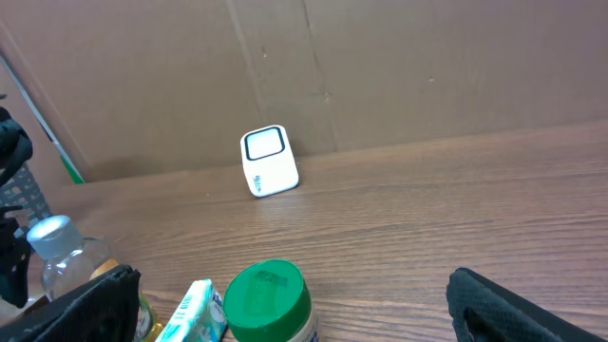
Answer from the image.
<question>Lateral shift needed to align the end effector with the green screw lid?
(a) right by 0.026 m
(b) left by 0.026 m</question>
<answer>b</answer>
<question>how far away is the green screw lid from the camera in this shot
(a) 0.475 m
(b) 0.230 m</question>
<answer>b</answer>
